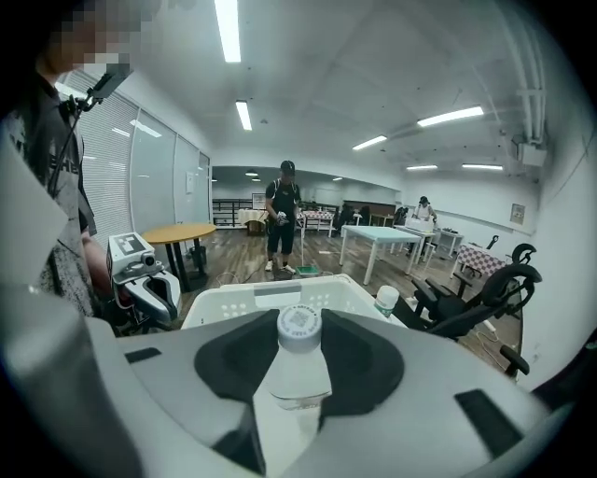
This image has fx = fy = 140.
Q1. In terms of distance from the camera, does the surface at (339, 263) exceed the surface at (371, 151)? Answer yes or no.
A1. No

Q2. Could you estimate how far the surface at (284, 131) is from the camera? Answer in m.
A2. 4.05

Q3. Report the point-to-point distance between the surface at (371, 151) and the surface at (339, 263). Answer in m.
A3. 4.82

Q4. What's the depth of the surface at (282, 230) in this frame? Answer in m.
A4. 2.16

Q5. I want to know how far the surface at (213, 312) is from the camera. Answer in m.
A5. 0.19

